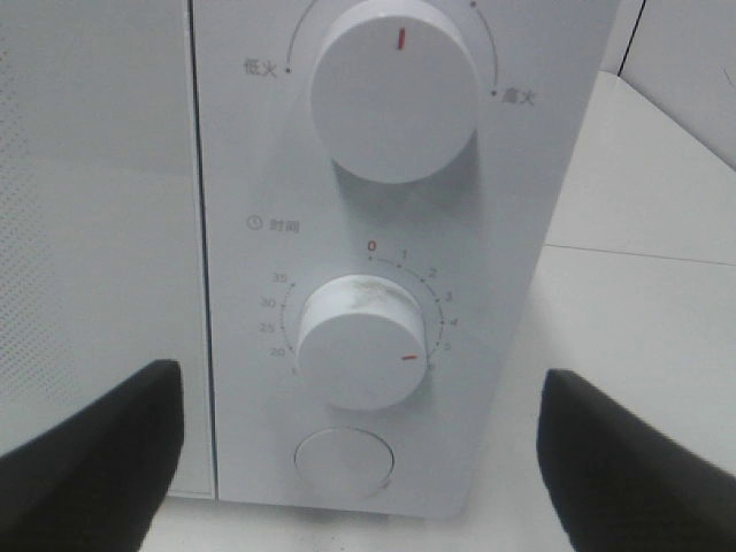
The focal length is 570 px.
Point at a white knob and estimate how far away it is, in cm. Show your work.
Position in the image: (361, 350)
Endpoints: (361, 275), (361, 409)
Size in the image = 409 − 275 = 134 px
Real size ≈ 3.9 cm
Distance = focal length × real size ÷ size in the image = 570 × 3.9 ÷ 134 = 16.6 cm
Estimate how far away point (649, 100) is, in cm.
84.9
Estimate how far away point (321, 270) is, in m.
0.16
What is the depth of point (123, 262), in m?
0.16
